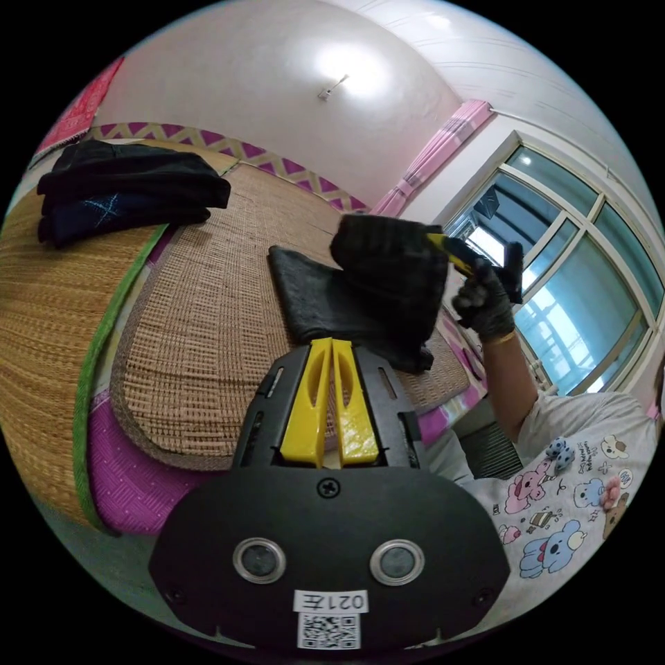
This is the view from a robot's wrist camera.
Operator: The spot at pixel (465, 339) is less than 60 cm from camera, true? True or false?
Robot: false
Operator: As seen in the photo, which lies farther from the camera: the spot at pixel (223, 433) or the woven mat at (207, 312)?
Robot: the woven mat at (207, 312)
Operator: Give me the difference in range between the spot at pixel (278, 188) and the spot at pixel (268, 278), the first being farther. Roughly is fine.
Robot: about 63 cm
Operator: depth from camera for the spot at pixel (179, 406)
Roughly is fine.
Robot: about 14 cm
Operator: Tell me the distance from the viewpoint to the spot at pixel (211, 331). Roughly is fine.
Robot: about 21 cm
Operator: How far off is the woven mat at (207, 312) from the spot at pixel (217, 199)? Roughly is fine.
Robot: about 27 cm
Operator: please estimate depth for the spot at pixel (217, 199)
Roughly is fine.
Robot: about 29 cm
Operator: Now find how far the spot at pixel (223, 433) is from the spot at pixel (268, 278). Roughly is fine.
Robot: about 27 cm
